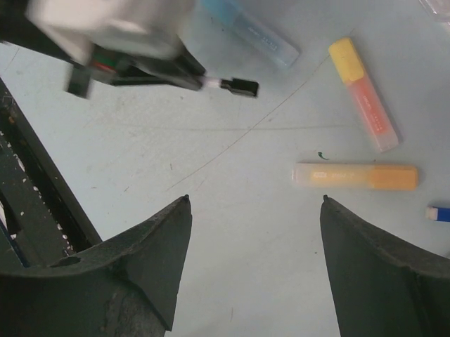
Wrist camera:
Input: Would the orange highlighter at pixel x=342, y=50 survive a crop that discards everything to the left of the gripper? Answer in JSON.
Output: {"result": "yes"}
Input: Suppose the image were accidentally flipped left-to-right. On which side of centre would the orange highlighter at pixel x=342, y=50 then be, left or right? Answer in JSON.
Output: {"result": "left"}
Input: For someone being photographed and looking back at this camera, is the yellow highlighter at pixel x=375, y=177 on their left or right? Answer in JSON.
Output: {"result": "left"}
